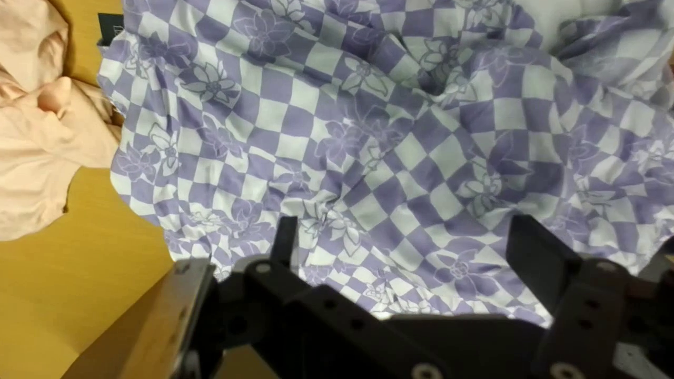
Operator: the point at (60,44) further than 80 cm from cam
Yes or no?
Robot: no
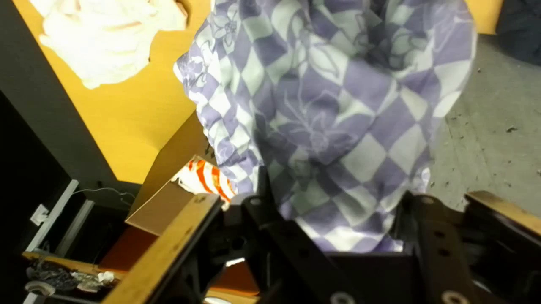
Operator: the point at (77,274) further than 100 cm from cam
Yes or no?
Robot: yes
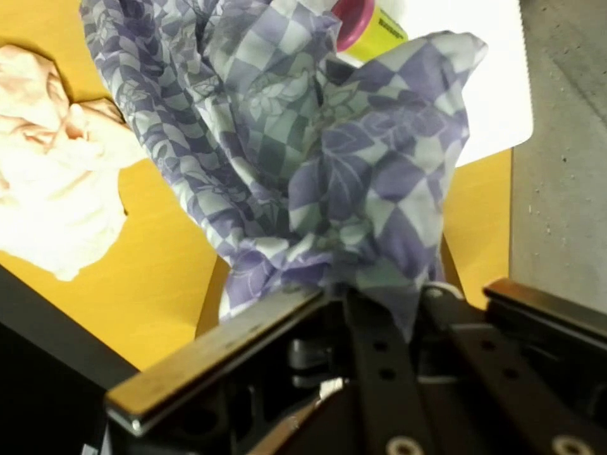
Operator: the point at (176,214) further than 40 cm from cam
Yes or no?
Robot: yes
